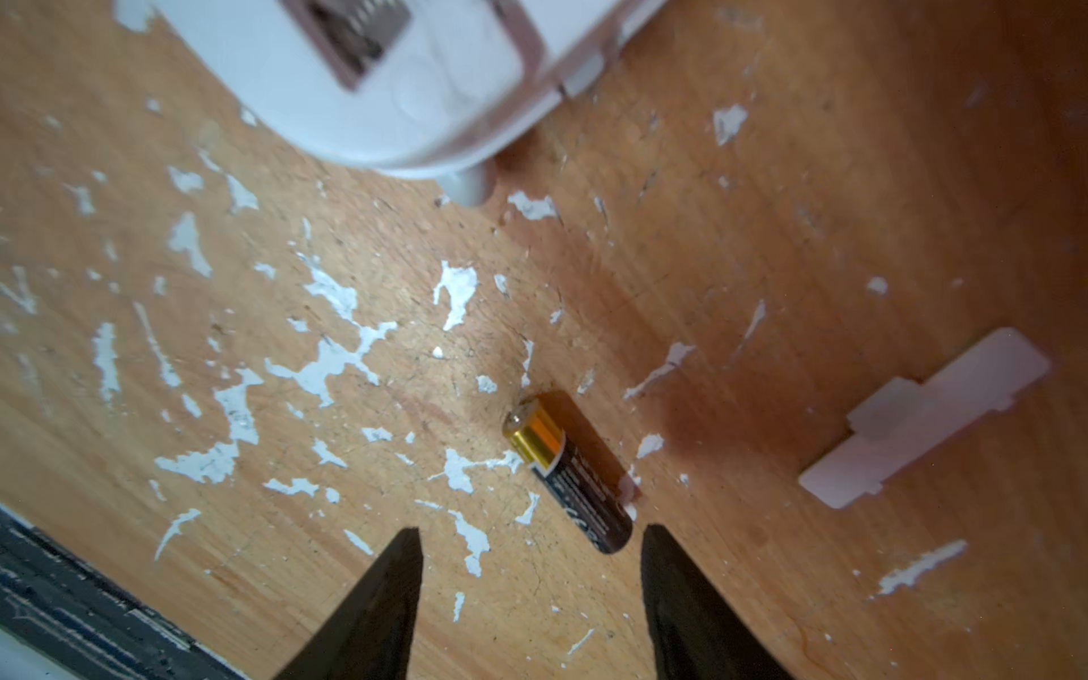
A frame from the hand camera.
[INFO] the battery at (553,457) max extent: 5 centimetres
